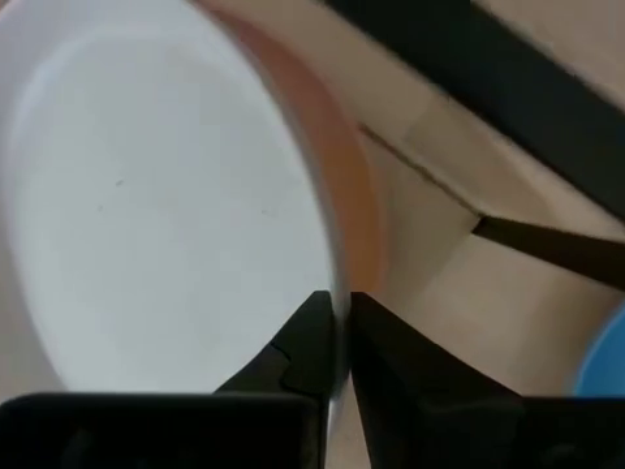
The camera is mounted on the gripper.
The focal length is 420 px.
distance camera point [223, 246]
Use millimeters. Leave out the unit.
124
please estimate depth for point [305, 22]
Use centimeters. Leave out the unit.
22.0
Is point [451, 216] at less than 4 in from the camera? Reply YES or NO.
NO
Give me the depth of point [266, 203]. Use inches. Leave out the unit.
4.4
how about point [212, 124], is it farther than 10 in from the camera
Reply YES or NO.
NO
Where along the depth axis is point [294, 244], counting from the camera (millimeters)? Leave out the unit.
110
